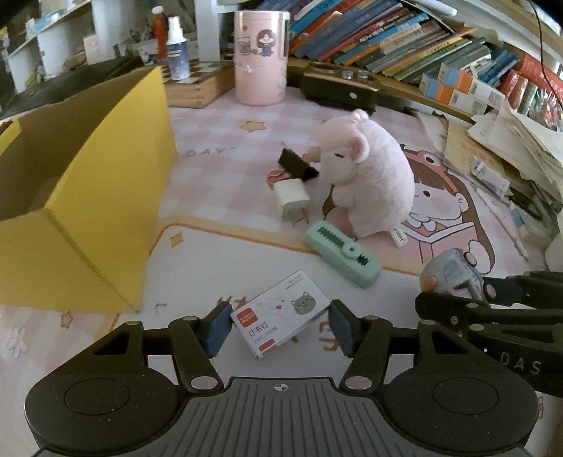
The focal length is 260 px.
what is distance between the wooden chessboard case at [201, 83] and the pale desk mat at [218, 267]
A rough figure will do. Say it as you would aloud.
Thirty-two centimetres.
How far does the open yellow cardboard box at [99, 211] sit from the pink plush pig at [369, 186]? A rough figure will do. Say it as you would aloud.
Nineteen centimetres.
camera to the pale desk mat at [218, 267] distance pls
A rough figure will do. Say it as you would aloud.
Twenty-one centimetres.
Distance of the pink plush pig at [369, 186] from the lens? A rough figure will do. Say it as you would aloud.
Nineteen centimetres.
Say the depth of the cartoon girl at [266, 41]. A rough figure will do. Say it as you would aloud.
Twenty-nine centimetres.
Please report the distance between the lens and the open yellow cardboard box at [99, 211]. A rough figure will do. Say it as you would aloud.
Thirteen centimetres.
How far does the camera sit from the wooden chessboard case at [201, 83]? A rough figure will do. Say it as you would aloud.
Thirty-four centimetres.
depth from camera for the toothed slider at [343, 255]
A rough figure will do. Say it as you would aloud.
Twenty centimetres.
